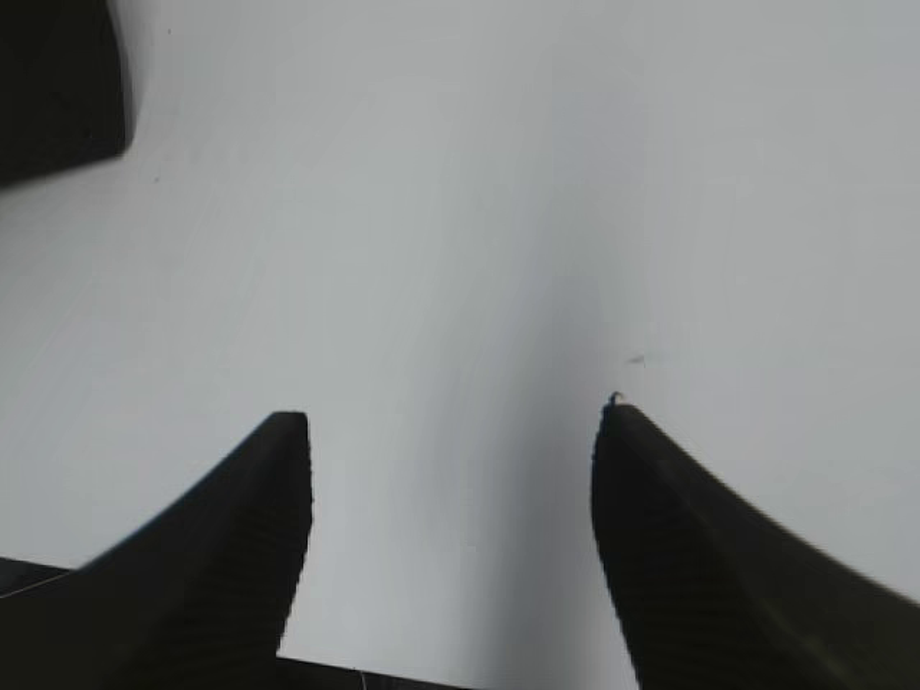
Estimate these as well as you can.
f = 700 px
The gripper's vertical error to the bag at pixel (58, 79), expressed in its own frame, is 1.4 inches up.
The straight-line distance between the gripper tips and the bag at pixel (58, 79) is 13.1 inches.
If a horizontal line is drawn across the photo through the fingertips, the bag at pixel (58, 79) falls above it.
